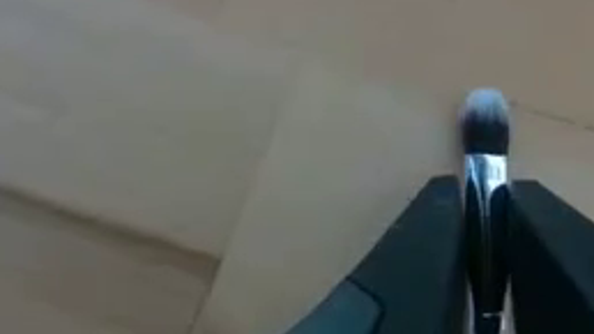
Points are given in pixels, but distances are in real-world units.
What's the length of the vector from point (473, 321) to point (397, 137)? Around 1.0 in.
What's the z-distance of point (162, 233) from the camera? 3.6 in or so.
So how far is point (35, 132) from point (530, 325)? The distance is about 2.5 in.
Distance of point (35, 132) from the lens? The camera is 3.6 in from point (35, 132).
